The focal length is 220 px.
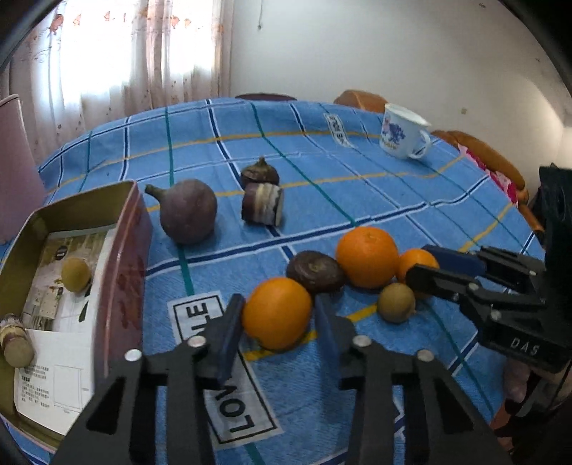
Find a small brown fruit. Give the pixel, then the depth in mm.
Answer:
(396, 302), 122 mm

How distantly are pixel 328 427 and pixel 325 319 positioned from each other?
0.063 meters

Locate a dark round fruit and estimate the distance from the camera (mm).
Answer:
(315, 271), 131 mm

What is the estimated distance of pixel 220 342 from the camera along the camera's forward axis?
0.078m

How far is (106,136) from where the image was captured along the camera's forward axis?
25.4 centimetres

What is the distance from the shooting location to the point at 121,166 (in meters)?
0.255

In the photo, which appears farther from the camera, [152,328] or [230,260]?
[230,260]

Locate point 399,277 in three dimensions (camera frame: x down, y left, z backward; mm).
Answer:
(24, -87, -140)

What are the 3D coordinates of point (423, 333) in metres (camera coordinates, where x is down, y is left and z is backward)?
(0.064, -0.104, -0.123)

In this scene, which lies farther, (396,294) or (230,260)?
(230,260)

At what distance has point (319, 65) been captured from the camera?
1727 mm

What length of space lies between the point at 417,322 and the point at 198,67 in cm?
216.9

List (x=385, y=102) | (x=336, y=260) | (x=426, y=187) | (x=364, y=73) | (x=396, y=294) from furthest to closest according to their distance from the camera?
1. (x=364, y=73)
2. (x=385, y=102)
3. (x=426, y=187)
4. (x=336, y=260)
5. (x=396, y=294)

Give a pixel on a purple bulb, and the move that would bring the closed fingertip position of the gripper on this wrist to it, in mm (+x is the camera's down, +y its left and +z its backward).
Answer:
[188, 211], offset (-58, 63, -10)

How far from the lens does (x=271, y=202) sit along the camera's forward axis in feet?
0.554

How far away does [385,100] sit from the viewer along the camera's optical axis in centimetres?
116.1

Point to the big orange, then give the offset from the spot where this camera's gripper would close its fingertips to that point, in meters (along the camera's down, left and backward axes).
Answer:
(367, 257), offset (-0.027, -0.057, -0.003)

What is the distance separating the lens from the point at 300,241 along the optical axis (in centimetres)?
17.9

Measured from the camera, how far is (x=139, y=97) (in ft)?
2.841

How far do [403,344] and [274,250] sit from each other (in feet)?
0.392

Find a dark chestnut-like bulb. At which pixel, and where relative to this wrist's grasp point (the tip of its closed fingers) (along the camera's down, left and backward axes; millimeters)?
[260, 174], offset (-108, 20, -89)

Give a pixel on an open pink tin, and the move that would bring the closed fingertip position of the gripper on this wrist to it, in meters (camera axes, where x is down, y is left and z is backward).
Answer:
[122,258], offset (-0.027, 0.094, 0.024)

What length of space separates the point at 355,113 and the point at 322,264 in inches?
16.92
